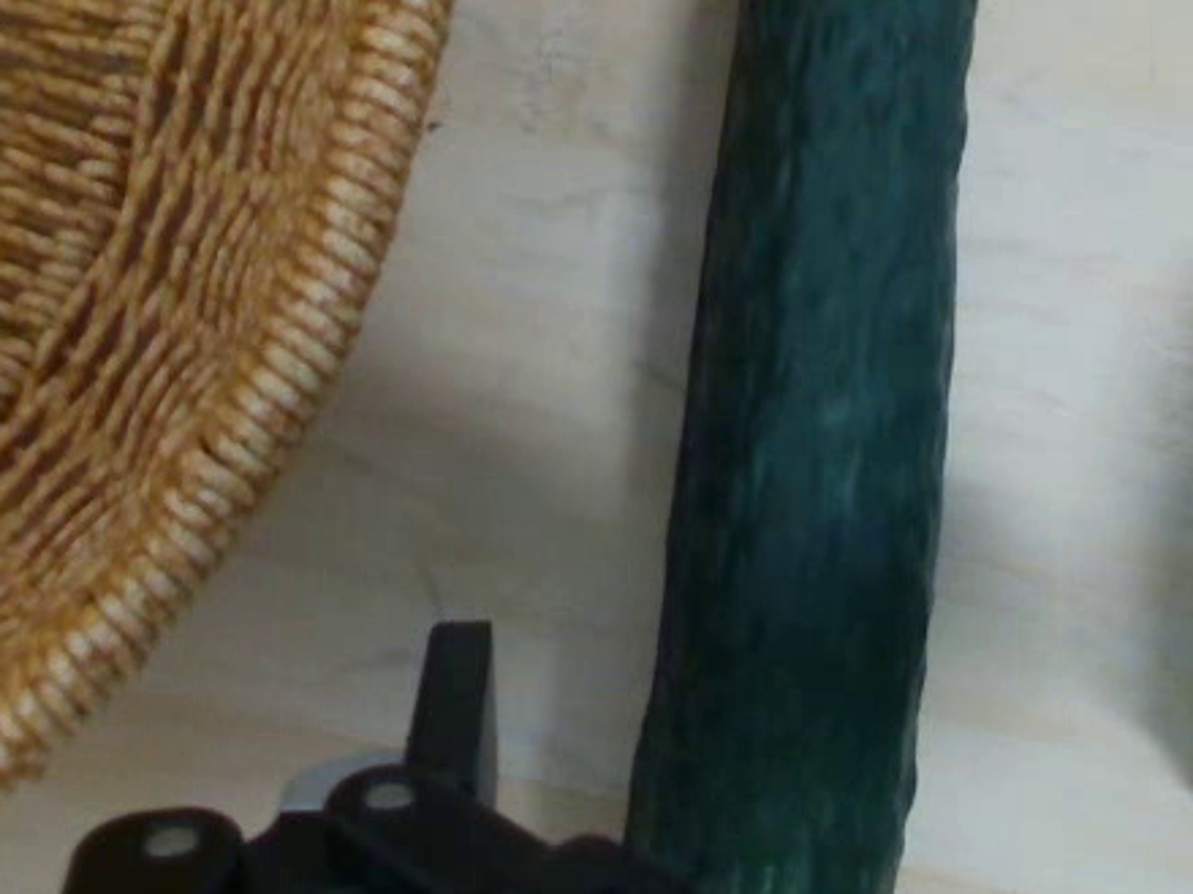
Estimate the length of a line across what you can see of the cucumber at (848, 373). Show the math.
Real span ≈ 3.6 cm
Edge pixels: (691, 356), (951, 385)
Span in pixels = √((951 - 691)² + (385 - 356)²) = 262 px
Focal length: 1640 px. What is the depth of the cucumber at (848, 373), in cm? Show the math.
Depth = focal length · real span / span in pixels = 1640 · 3.6 / 262 = 22.5 cm
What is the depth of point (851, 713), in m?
0.219
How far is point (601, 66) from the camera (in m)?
0.256
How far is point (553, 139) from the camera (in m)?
0.255
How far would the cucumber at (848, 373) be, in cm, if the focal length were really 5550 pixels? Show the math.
Depth = focal length · real span / span in pixels = 5550 · 3.6 / 262 = 76.3 cm
